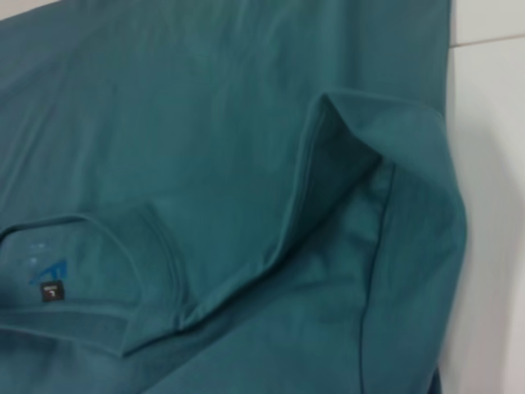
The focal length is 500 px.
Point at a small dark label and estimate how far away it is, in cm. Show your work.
Position in the image: (52, 290)
Endpoints: (50, 280), (54, 302)
Apparent span = sqrt((54 - 50)^2 + (302 - 280)^2) = 22 px
True span ≈ 1.5 cm
Depth = focal length * true span / apparent span = 500 * 1.5 / 22 = 34.1 cm
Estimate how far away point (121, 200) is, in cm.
35.5
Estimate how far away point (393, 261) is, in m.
0.257
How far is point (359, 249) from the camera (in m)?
0.264
